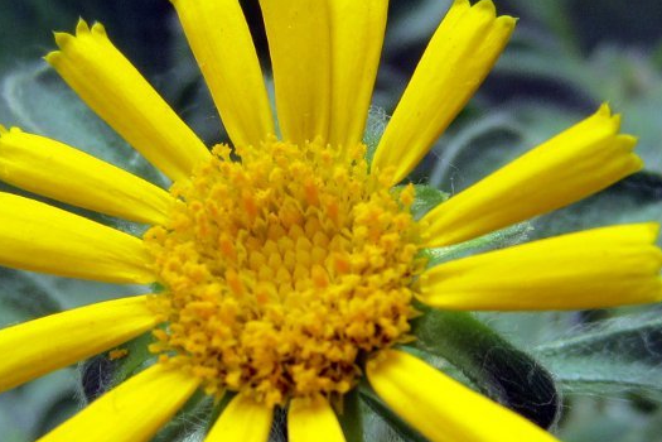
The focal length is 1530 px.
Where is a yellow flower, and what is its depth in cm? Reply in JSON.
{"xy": [280, 272], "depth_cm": 8.9}
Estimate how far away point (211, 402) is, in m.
0.085
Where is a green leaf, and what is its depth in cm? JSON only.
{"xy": [648, 358], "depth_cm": 9.0}
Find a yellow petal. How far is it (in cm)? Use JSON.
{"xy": [554, 273], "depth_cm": 7.8}
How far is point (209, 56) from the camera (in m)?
0.090
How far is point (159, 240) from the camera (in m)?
0.090
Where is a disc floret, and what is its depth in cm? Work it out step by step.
Location: (284, 270)
Endpoints: (153, 349), (412, 190)
Size in pixels = sqrt((412 - 153)**2 + (349 - 190)**2) = 304 px
Actual size ~ 1.7 cm
Depth = focal length * actual size / size in pixels = 1530 * 1.7 / 304 = 8.6 cm
